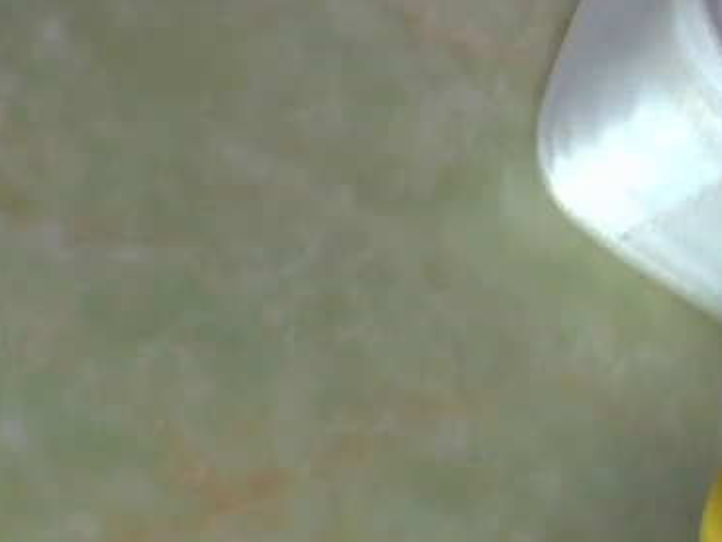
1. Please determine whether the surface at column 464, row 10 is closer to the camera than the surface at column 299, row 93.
No
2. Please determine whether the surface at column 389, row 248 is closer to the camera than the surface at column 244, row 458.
No
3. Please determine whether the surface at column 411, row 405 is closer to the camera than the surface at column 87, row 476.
No
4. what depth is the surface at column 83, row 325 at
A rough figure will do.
23 centimetres
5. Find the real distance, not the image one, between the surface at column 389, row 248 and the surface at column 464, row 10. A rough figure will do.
12 centimetres
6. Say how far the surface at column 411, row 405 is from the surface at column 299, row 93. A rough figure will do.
12 centimetres
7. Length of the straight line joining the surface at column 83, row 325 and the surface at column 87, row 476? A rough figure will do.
4 centimetres
